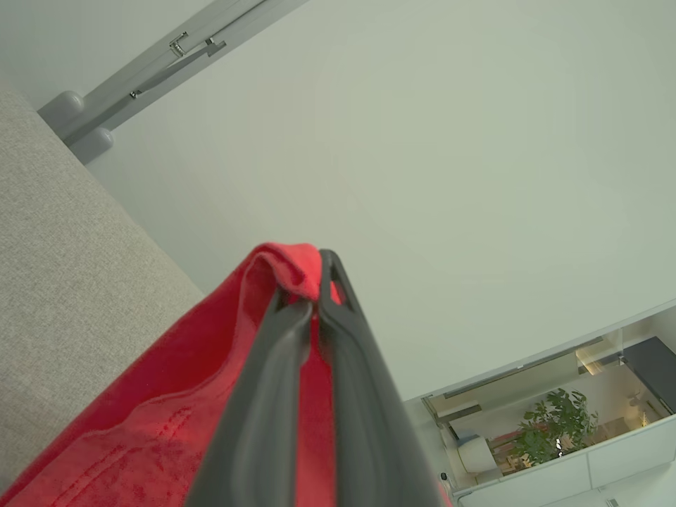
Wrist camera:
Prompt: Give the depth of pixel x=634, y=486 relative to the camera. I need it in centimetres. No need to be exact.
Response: 278 centimetres

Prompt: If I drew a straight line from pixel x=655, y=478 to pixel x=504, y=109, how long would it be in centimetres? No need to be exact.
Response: 366 centimetres

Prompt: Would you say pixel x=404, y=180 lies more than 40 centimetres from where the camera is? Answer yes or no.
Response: yes

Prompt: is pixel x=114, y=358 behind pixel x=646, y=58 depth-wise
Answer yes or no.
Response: no

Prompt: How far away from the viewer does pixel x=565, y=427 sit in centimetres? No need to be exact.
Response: 392 centimetres

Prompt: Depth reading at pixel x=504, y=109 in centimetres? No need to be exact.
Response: 58 centimetres

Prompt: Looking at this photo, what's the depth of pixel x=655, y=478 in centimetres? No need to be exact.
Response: 276 centimetres

